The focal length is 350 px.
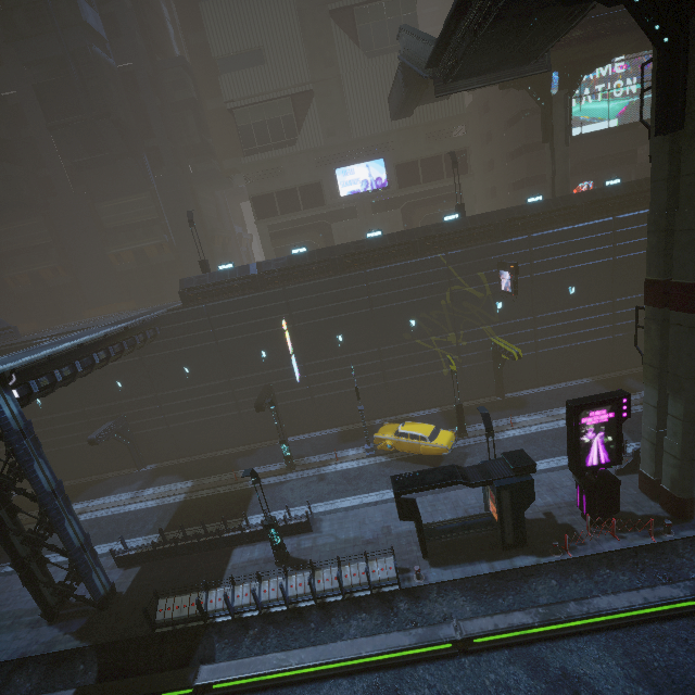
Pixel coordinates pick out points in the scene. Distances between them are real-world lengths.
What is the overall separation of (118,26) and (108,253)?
21.4 m

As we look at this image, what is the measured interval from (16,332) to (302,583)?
32587 millimetres

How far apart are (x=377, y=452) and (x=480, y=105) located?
41362 mm

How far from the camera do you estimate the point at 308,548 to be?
17406 millimetres

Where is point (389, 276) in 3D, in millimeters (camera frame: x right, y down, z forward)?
(3045, -5181, 25312)

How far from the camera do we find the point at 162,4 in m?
43.4

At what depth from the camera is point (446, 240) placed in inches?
1002

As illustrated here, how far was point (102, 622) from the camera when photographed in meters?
15.8

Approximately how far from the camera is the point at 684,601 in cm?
1234

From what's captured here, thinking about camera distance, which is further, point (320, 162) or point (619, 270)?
point (320, 162)

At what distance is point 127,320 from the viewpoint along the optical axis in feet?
78.5

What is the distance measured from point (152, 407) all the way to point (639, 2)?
110 feet

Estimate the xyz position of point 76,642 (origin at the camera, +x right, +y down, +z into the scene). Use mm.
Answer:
(-11848, 12892, 15195)

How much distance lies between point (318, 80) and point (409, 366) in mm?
30208

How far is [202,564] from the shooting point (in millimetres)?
17891

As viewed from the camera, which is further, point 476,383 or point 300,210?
point 300,210

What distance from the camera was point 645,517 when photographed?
1525cm

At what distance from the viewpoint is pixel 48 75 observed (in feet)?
105

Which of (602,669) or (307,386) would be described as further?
(307,386)

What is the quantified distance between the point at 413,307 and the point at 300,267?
891cm

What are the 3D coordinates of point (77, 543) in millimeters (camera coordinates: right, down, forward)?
(-12146, 8822, 15641)

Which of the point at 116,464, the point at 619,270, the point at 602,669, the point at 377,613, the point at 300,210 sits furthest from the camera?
the point at 300,210

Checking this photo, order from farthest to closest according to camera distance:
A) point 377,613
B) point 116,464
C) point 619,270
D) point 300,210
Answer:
point 300,210 → point 116,464 → point 619,270 → point 377,613
